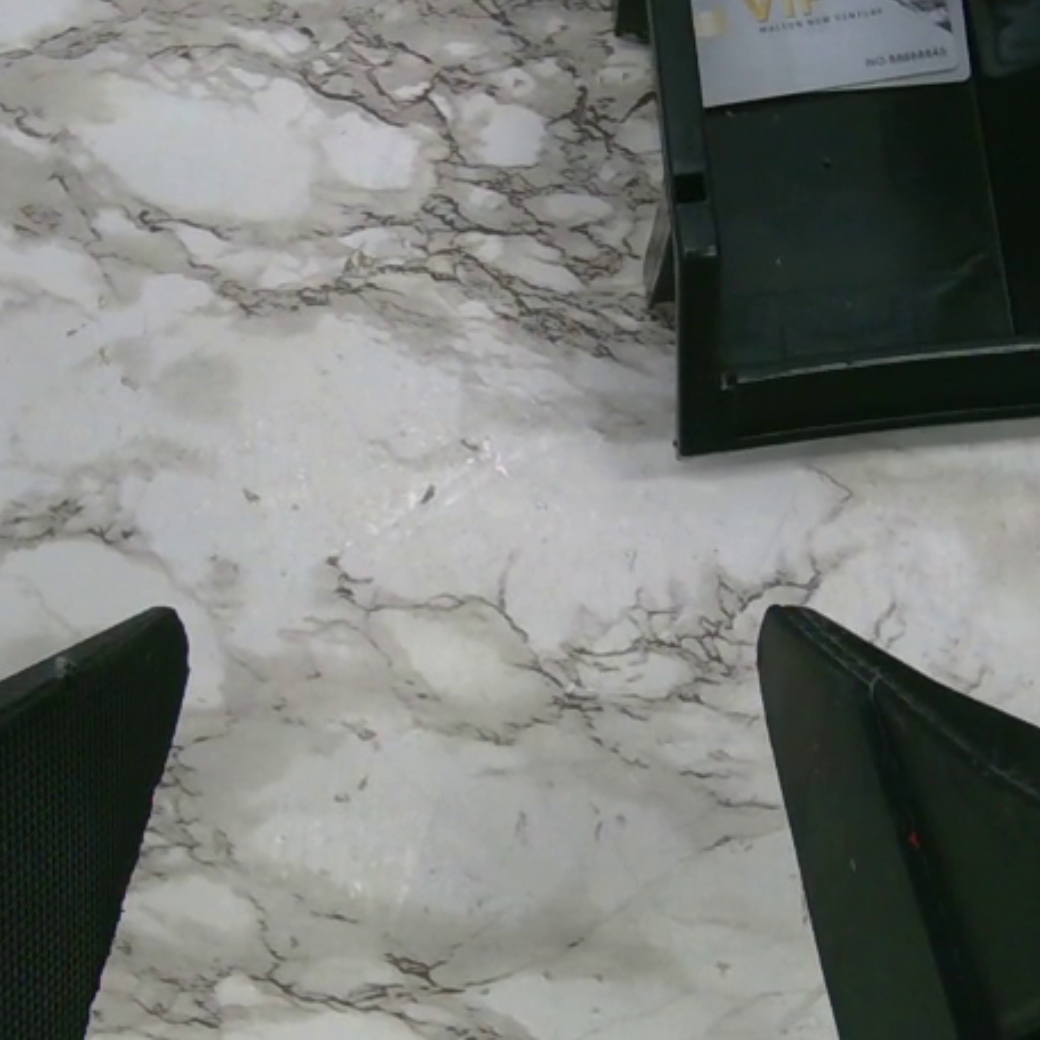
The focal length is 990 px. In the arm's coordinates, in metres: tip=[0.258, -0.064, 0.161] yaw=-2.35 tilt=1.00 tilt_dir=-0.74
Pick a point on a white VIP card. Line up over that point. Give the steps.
White VIP card: at (815, 14)
Spot straight below the gripper: (520, 627)
Gap right in the image ~ 0.094 m
Gap up in the image ~ 0.190 m
Image right, in the arm's axes = (cos(yaw), sin(yaw)) = (cos(-2.35), sin(-2.35)) = (-0.703, -0.711)
Image up, in the arm's axes = (-sin(yaw), cos(yaw)) = (0.711, -0.703)
Move = gap right * image right + gap up * image up = 0.094 * (-0.703, -0.711) + 0.190 * (0.711, -0.703) = (0.069, -0.200) m
Target = tip + move = (0.258, -0.064) + (0.069, -0.200) = (0.327, -0.264) m
Distance to move = sqrt(0.069**2 + (-0.200)**2) = 0.212 m
Lined up before moving (within 0.02 m)? 0.212 >= 0.02, so no
